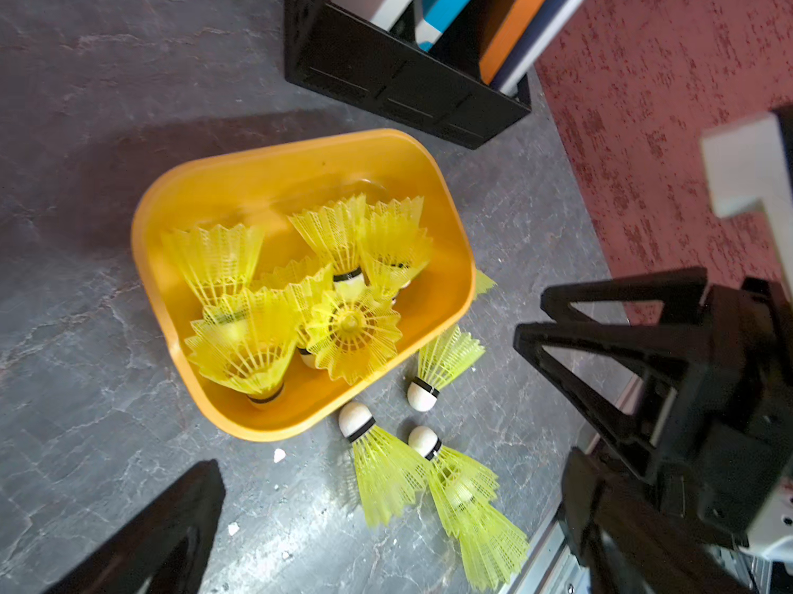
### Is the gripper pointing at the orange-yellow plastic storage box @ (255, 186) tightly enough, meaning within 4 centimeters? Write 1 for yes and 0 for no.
0

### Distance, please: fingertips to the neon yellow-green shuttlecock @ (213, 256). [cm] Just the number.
17.8

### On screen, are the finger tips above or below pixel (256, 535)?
above

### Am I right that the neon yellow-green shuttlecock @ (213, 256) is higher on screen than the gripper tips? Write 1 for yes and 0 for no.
1

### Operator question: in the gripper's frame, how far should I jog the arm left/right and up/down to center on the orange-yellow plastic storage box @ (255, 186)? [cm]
10.3 to the left, then 2.2 up

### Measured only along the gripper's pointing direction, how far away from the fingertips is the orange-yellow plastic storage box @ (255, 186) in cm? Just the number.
20.3

